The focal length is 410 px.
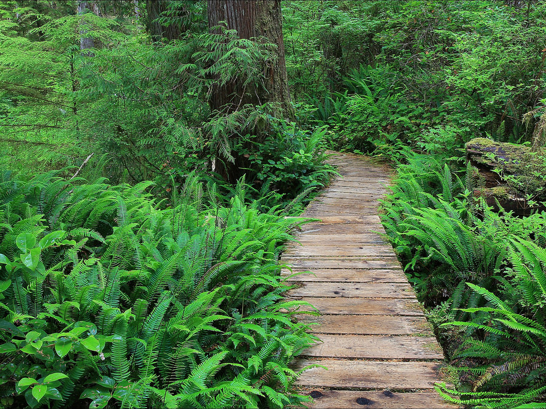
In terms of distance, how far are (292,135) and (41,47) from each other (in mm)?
4731

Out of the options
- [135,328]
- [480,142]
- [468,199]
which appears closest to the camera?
[135,328]

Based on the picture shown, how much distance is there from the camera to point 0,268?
98.1 inches

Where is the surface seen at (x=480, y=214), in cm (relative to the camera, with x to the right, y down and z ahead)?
(243, 11, 476)

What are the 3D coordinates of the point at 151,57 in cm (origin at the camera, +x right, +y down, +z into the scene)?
(-190, -232, 645)

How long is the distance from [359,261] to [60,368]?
282 centimetres

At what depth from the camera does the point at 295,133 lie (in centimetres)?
699

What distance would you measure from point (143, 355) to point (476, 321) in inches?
105

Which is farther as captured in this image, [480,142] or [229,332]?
[480,142]

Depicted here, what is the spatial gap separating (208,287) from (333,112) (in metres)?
9.03

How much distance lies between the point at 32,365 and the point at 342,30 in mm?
11603

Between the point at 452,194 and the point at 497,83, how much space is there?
8.50 ft

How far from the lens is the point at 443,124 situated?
26.2 feet

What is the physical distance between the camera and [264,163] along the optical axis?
6.68 metres

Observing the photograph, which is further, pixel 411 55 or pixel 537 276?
pixel 411 55

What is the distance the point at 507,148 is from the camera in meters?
5.52

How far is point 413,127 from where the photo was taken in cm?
871

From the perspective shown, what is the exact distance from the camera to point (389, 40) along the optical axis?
10.9 m

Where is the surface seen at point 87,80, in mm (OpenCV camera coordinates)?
(-2905, -1947, 6443)

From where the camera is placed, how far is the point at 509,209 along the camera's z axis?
4956 millimetres

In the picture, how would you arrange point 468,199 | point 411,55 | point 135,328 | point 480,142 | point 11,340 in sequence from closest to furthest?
point 11,340 < point 135,328 < point 468,199 < point 480,142 < point 411,55

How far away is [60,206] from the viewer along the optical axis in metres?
3.78

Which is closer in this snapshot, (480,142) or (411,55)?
(480,142)
